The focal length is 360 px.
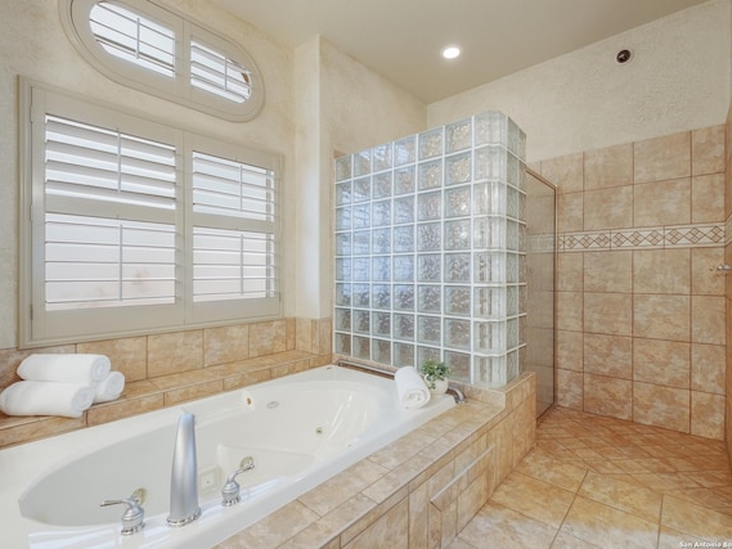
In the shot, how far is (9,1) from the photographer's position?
5.25 ft

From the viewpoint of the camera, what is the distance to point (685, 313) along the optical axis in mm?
2174

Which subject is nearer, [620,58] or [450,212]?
[450,212]

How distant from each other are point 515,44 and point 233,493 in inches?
119

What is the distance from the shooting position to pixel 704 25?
6.86ft

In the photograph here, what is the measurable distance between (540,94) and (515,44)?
444 mm

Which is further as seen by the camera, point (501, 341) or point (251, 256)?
point (251, 256)

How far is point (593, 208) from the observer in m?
2.49

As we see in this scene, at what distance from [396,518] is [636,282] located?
2.23 meters

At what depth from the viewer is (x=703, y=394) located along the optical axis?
2119 mm

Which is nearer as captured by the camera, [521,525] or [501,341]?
[521,525]

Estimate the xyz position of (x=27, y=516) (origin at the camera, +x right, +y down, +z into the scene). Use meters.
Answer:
(-0.97, 0.70, 1.07)

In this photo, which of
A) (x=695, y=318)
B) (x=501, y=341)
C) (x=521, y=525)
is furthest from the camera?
(x=695, y=318)

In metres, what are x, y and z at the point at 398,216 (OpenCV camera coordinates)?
(0.20, -0.35, 2.16)

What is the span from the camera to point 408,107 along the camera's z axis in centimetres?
319

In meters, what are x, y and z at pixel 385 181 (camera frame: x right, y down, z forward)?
(0.12, -0.58, 2.23)

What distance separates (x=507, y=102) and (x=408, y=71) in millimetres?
849

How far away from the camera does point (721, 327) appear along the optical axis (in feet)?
6.77

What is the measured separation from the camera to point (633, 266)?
7.69 feet

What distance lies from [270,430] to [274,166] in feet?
5.50

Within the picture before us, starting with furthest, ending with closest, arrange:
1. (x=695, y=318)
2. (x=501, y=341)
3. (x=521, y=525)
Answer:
1. (x=695, y=318)
2. (x=501, y=341)
3. (x=521, y=525)

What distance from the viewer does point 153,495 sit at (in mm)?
1444

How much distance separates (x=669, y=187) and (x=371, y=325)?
211 centimetres
